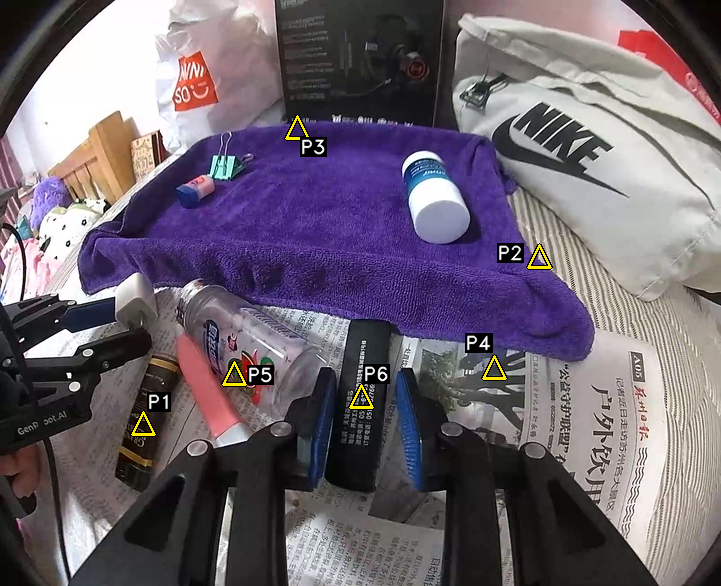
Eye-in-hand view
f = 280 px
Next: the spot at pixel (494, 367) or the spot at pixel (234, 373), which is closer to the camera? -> spot at pixel (234, 373)
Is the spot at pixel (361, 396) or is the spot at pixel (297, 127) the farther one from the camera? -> spot at pixel (297, 127)
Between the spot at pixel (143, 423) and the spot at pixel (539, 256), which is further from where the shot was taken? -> spot at pixel (539, 256)
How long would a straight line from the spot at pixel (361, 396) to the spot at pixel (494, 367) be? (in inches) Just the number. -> 2.7
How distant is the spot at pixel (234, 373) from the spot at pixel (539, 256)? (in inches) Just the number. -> 8.4
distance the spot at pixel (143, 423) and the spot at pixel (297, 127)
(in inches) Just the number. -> 11.9
